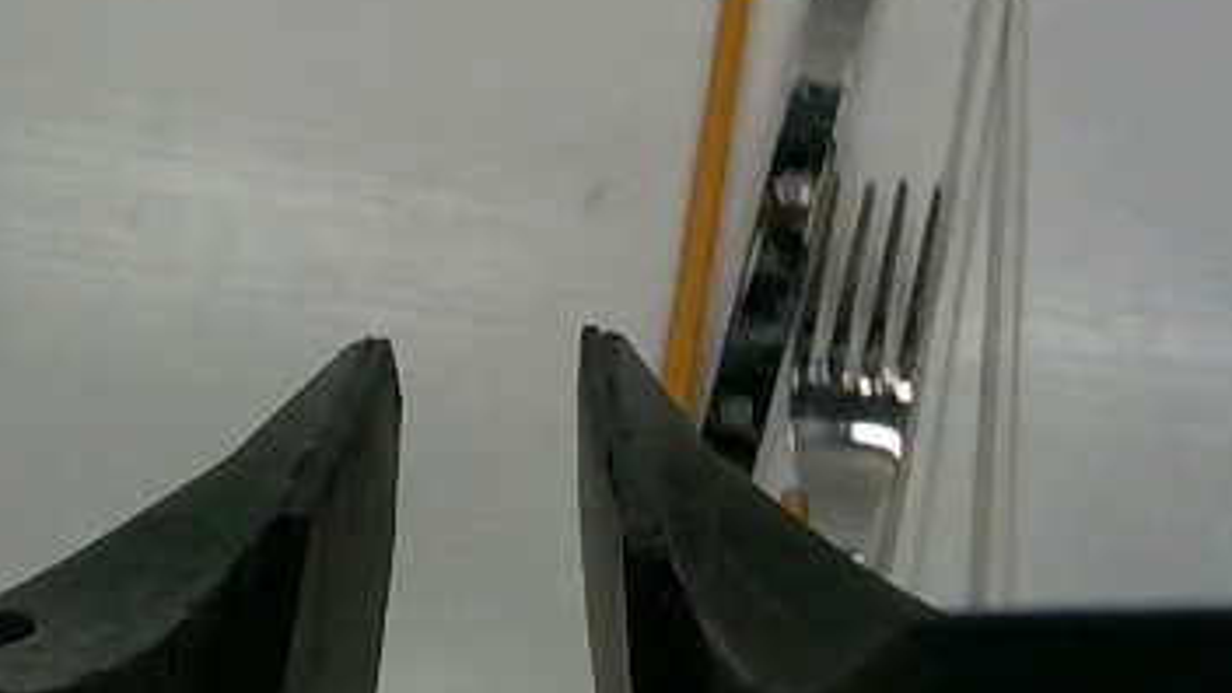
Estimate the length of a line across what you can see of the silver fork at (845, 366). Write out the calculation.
Real size ~ 2.5 cm
Opposite edges: (797, 360), (918, 375)
Size in the image = sqrt((918 - 797)**2 + (375 - 360)**2) = 122 px
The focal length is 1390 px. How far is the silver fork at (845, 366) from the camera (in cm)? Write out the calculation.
Depth = focal length * real size / size in the image = 1390 * 2.5 / 122 = 28.5 cm
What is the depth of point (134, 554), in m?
0.09
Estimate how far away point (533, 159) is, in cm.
29.9
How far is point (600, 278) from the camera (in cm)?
29.5
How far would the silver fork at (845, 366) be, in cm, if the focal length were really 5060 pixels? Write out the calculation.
Depth = focal length * real size / size in the image = 5060 * 2.5 / 122 = 103.7 cm
